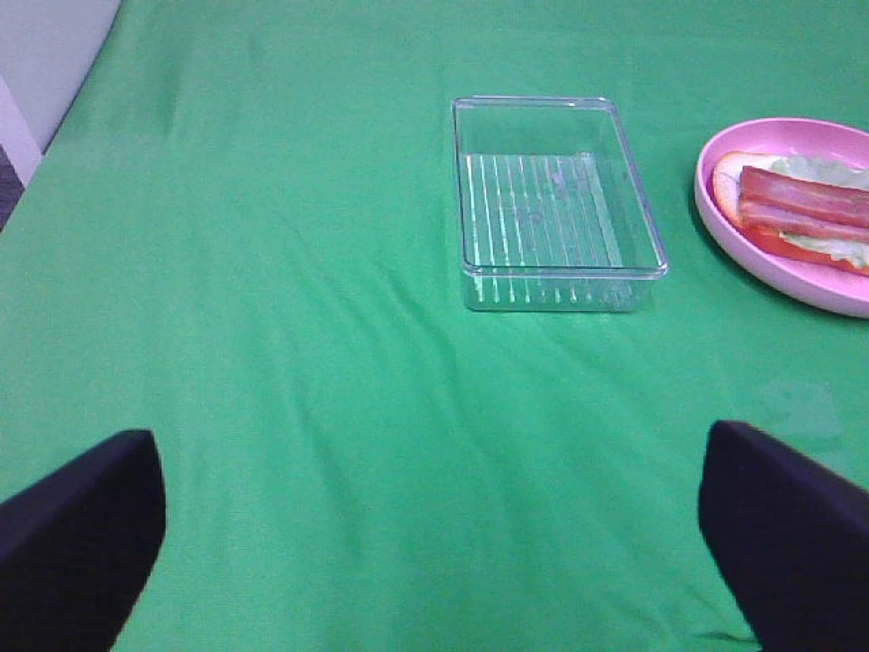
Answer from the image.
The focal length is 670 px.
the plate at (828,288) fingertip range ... 43 cm.
